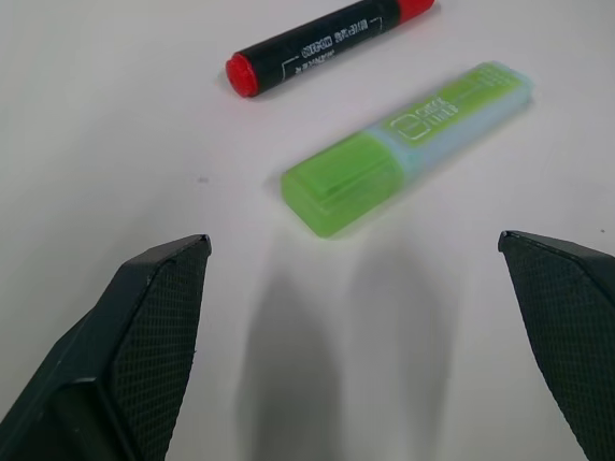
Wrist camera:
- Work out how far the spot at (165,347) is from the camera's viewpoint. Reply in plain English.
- Around 7 centimeters.
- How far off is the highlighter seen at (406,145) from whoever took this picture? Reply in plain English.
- Maybe 15 centimeters.
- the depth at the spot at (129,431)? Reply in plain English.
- Close to 6 centimeters.
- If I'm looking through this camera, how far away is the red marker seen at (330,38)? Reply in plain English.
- Roughly 19 centimeters.
